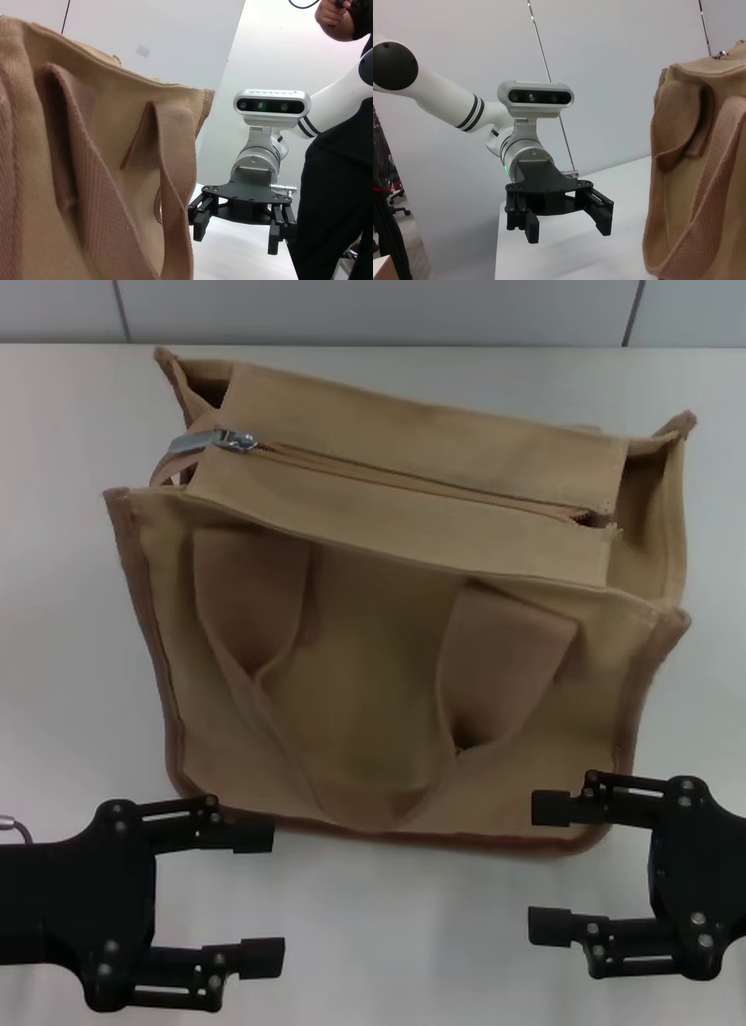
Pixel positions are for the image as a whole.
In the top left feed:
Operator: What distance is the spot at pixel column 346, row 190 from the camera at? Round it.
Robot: 37 in.
